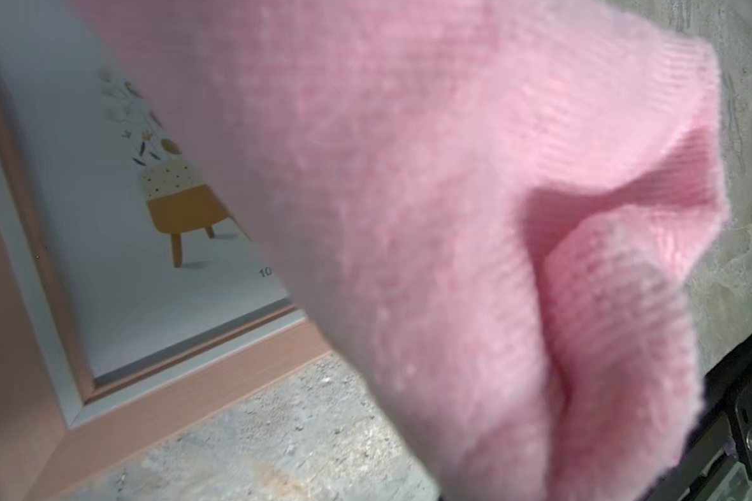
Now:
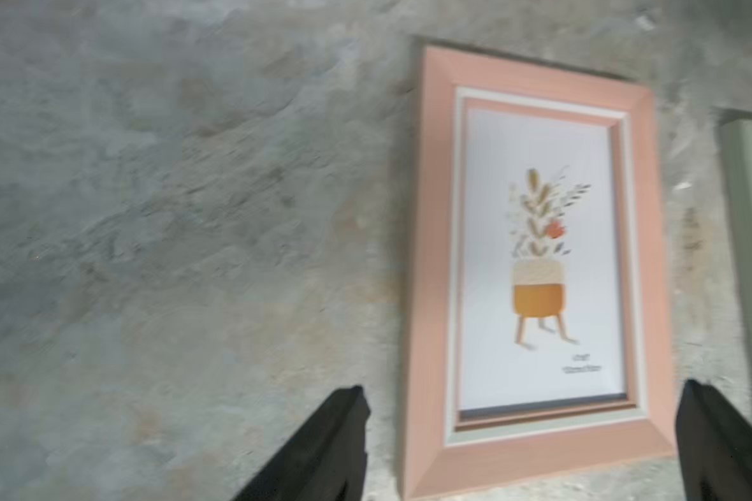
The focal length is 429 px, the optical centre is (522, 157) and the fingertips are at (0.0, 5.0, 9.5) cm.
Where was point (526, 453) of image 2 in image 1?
[221, 379]
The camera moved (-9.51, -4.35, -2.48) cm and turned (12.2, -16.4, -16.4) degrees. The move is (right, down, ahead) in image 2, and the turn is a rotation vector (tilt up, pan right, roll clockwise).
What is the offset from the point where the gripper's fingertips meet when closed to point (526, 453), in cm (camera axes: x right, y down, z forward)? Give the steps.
Match in image 1: (221, 379)
Lens distortion: small
With the camera's turn undone = (221, 379) rotated by (-12.2, 16.4, 16.4) degrees = (298, 381)
Parallax in x = 298 - 526 = -228 px
Pixels from centre = 298 - 522 = -224 px
Depth = (focal length * move right - pixels from centre * move ahead) / parallax = (429 * (-9.51) - (-224) * (-2.48)) / (-228) = (-4079.79 - 555.52) / (-228) = -4635.31 / (-228) = 20.3 cm
Right of the camera: about 0.2 cm
Down from the camera: about 13.1 cm
Offset = (right, down, depth) - fingertips = (0.2, 13.1, 20.3) - (0.0, 5.0, 9.5) = (0.2, 8.1, 10.8) cm
Would the fingertips close on that exact spot? no
